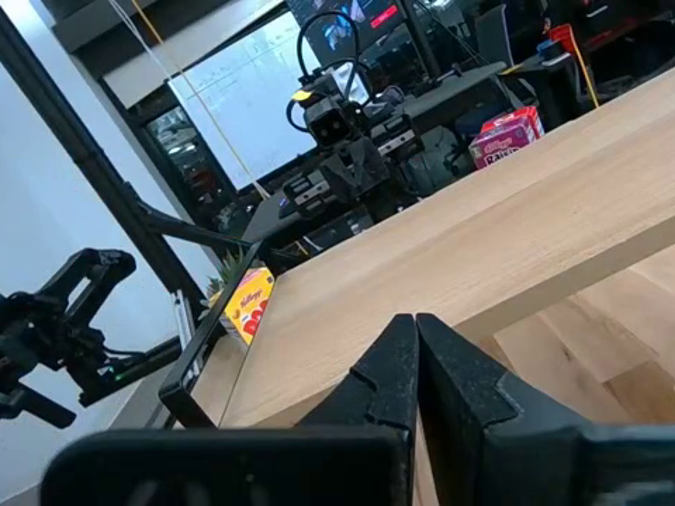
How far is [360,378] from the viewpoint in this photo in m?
0.072

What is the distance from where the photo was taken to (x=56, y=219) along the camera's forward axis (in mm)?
2184

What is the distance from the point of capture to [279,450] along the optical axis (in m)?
0.035

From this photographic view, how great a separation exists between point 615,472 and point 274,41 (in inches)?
145.23

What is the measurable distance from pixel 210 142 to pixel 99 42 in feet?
3.239

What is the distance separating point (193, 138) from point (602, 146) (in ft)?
11.209

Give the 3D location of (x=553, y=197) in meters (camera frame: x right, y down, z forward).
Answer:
(0.114, -0.029, 0.233)

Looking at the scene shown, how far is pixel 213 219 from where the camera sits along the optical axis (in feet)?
11.541

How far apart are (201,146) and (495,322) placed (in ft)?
11.372

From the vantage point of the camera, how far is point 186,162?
3.403 m

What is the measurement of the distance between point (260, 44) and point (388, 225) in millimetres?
3405

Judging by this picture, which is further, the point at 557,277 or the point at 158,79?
the point at 158,79

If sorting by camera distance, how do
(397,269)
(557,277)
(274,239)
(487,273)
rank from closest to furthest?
1. (557,277)
2. (487,273)
3. (397,269)
4. (274,239)

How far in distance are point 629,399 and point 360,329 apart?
189mm

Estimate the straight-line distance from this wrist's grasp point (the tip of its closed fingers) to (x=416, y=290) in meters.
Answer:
0.115

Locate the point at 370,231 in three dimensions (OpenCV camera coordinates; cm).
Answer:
(2.6, -1.7, 35.1)

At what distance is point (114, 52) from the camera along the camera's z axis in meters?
3.335

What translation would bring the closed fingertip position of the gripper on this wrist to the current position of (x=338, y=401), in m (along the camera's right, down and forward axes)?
(-0.020, 0.003, -0.043)

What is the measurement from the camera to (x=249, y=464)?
0.117 feet

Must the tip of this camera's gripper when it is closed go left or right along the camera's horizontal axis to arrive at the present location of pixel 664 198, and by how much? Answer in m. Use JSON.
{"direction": "right", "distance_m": 0.114}

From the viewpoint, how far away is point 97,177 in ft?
2.568

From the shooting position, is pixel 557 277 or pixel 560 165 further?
pixel 560 165

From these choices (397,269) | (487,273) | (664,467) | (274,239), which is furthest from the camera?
(274,239)

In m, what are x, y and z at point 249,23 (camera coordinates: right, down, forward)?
(-0.623, -1.650, 3.332)

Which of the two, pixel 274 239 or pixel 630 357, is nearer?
pixel 630 357

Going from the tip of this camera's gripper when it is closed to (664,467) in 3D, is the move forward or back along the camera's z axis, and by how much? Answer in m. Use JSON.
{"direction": "back", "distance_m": 0.075}

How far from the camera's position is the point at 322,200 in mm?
599
